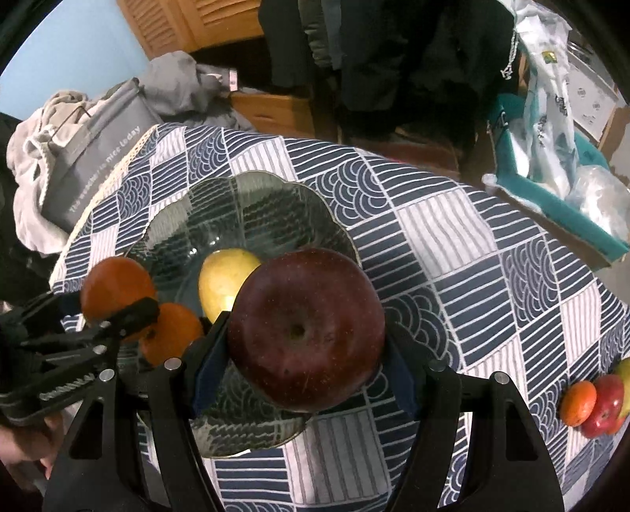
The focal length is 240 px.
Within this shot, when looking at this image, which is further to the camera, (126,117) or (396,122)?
(396,122)

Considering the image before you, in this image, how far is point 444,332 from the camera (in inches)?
5.80

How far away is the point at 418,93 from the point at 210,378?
21.22 inches

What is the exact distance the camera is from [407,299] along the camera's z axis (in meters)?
0.169

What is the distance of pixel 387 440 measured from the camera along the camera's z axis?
12.1 centimetres

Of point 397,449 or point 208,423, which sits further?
point 208,423

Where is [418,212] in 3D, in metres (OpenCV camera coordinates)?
(0.099, -0.037, 0.193)

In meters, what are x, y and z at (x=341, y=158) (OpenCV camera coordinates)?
(0.038, -0.101, 0.241)

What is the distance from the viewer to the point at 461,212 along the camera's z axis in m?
0.181

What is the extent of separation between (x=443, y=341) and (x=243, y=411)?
16.8cm

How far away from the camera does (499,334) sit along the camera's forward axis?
0.459 ft

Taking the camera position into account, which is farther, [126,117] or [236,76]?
[236,76]

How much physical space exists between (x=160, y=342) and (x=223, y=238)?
0.417ft

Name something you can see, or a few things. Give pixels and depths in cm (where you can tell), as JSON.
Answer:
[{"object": "yellow-green fruit", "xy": [624, 378]}, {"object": "glass plate", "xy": [276, 197]}, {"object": "dark red apple", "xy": [305, 329], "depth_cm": 8.5}, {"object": "yellow fruit", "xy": [225, 280], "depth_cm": 16.7}, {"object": "teal box", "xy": [559, 197]}]

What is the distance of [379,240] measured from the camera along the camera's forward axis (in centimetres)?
19.8

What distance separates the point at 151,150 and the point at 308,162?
31.5 cm

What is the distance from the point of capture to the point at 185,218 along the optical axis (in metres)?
0.269

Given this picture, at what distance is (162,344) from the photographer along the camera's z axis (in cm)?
16.2
